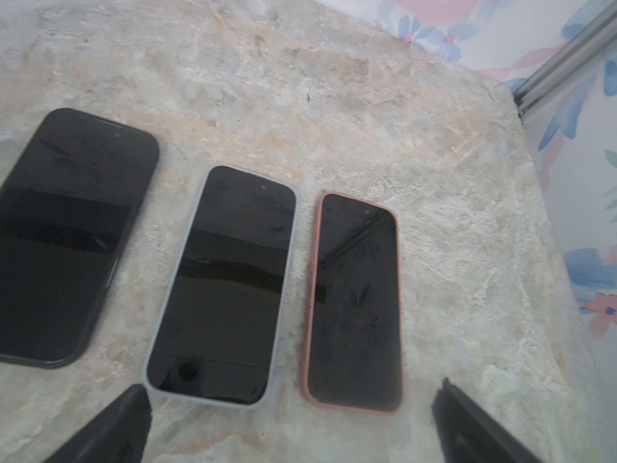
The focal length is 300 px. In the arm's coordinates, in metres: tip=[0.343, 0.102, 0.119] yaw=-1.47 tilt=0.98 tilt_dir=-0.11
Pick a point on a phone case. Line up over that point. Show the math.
Phone case: pixel (317, 230)
Where the gripper would land: (240, 400)
Error right in the picture ≈ 0.051 m
Error up in the picture ≈ 0.110 m
Picture right, in the arm's axes = (cos(yaw), sin(yaw)) = (cos(-1.47), sin(-1.47)) = (0.101, -0.995)
Picture up, in the arm's axes = (-sin(yaw), cos(yaw)) = (0.995, 0.101)
Move = error right * picture right + error up * picture up = 0.051 * (0.101, -0.995) + 0.110 * (0.995, 0.101) = (0.115, -0.040) m
New position = tip + move = (0.343, 0.102) + (0.115, -0.040) = (0.458, 0.062) m
Length of the move = sqrt(0.115^2 + (-0.040)^2) = 0.122 m
Lined up to begin with (within 0.02 m)? 0.122 >= 0.02, so no
